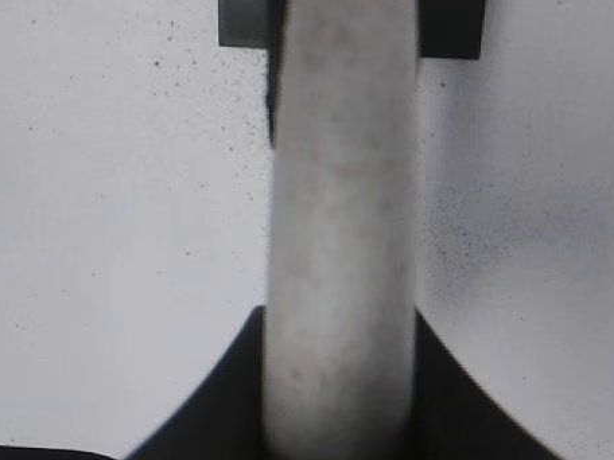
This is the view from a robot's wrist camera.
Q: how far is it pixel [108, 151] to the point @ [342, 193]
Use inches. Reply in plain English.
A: They're about 6.1 in apart.
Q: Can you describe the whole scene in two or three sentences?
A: A blurry, pale grey elongated object runs down the middle of the view, with dark gripper-like parts on either side of its lower end. Behind it is a whitish surface sprinkled with small dark specks. A black object shows at the top, and a dark curved edge is visible in the bottom left corner.
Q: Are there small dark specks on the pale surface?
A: Yes, small dark specks are scattered across it.
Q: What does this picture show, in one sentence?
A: It shows a close-up of a blurry, pale grey elongated object in front of a speckled whitish surface, with black shapes at the top and bottom.
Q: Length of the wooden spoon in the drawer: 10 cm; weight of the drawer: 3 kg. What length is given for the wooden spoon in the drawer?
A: The wooden spoon's length is given as 10 cm.
